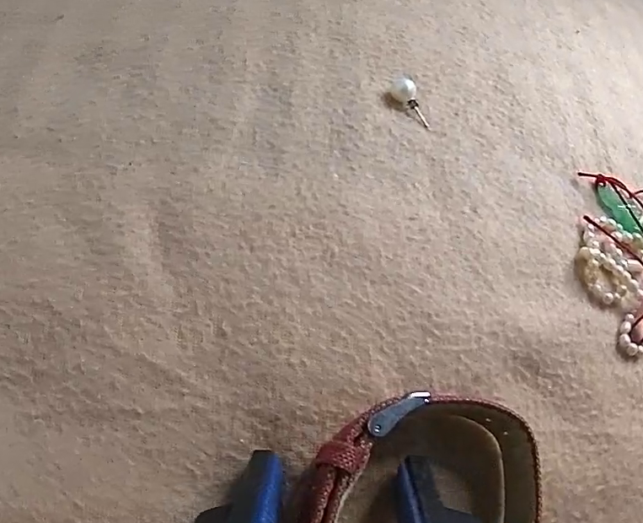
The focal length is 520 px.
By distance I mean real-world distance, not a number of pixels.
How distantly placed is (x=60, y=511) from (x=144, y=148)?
100mm

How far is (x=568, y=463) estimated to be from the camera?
0.423 ft

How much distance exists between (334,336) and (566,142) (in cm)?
12.3

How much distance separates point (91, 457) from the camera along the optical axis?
0.106 meters

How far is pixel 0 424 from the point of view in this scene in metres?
0.104

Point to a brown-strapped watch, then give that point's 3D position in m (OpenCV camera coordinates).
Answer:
(340, 455), at (0.004, 0.041, 0.104)

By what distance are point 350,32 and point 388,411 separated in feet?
0.449

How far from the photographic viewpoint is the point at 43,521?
98mm

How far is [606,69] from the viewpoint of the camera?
212mm

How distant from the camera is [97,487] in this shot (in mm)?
104

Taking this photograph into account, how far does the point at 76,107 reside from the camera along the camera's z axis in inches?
5.63

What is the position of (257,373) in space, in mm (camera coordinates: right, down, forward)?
(-16, 27, 123)

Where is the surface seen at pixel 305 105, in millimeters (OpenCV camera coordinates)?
(-5, -49, 159)

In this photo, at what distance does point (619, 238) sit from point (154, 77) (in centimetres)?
16.6

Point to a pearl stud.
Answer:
(404,94)

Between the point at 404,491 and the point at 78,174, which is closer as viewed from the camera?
the point at 404,491

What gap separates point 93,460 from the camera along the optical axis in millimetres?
106

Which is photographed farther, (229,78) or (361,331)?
(229,78)

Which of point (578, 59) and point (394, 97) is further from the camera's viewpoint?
point (578, 59)
